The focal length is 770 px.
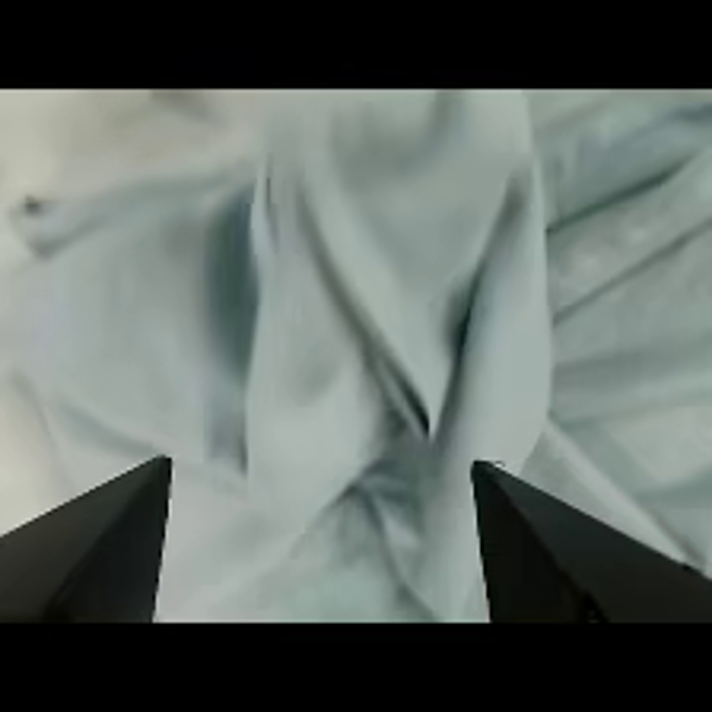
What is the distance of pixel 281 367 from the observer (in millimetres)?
299

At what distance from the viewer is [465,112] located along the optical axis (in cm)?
26.7

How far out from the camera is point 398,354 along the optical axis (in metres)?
0.291

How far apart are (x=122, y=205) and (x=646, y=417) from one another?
0.218 m

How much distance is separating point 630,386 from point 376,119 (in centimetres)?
14.2

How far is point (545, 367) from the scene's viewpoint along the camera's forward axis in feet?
0.974

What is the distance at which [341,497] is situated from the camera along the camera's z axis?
319mm

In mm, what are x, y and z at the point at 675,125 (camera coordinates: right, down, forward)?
(120, -85, 267)

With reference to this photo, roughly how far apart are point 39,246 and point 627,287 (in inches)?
8.67

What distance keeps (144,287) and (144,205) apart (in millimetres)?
31

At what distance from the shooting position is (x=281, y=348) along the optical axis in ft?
0.973

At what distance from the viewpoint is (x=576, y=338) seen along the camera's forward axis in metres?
0.293

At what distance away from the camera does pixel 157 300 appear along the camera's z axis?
291 mm

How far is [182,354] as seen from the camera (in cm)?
29.8

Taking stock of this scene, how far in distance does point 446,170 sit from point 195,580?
202 millimetres

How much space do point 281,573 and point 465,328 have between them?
0.133 meters

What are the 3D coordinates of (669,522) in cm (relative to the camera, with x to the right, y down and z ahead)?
(14.1, 6.5, 31.9)

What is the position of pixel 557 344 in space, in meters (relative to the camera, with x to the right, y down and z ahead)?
(0.087, -0.009, 0.294)
